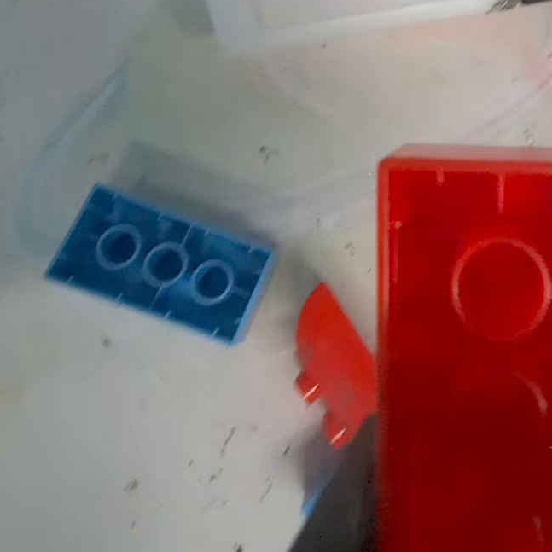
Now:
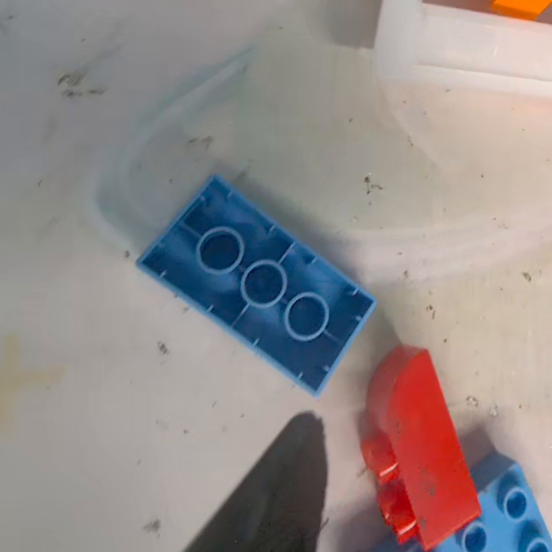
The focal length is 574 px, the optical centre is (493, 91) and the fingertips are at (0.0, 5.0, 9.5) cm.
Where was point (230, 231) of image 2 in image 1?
[125, 228]
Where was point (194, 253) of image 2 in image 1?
[97, 255]
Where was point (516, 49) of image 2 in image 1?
out of view
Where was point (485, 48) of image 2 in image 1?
out of view
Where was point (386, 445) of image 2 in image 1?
[309, 375]
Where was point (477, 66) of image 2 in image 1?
[326, 16]
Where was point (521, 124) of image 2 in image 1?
[408, 54]
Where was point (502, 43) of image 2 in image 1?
out of view
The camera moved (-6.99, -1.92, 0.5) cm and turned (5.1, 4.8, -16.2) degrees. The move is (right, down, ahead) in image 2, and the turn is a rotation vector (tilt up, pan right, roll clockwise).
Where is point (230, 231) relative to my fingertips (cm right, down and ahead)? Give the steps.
Match in image 1: (125, 228)
Lens distortion: small
Corrected for the turn = (125, 228) rotated by (-5.1, -4.8, 16.2) degrees = (12, 168)
Disparity in x = 12 − 230 = -218 px
Pixels from centre = 12 − 493 = -481 px
Depth = (focal length × move right − pixels from centre × move ahead) ÷ disparity = (574 × (-6.99) − (-481) × 0.5) ÷ (-218) = (-4012.26 − (-240.5)) ÷ (-218) = -3771.76 ÷ (-218) = 17.3 cm
Right of the camera ≈ -7.9 cm
Down from the camera ≈ 3.9 cm
Offset = (right, down, depth) − fingertips = (-7.9, 3.9, 17.3) − (0.0, 5.0, 9.5) = (-7.9, -1.1, 7.8) cm
Would closing now pinch that exact spot? no
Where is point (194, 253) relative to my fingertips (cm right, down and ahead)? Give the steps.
Match in image 1: (97, 255)
Lens distortion: small
Corrected for the turn = (97, 255) rotated by (-5.1, -4.8, 16.2) degrees = (-29, 188)
Disparity in x = -29 − 194 = -223 px
Pixels from centre = -29 − 493 = -522 px
Depth = (focal length × move right − pixels from centre × move ahead) ÷ disparity = (574 × (-6.99) − (-522) × 0.5) ÷ (-223) = (-4012.26 − (-261)) ÷ (-223) = -3751.26 ÷ (-223) = 16.8 cm
Right of the camera ≈ -8.7 cm
Down from the camera ≈ 4.4 cm
Offset = (right, down, depth) − fingertips = (-8.7, 4.4, 16.8) − (0.0, 5.0, 9.5) = (-8.7, -0.6, 7.3) cm
Would closing now pinch that exact spot? no
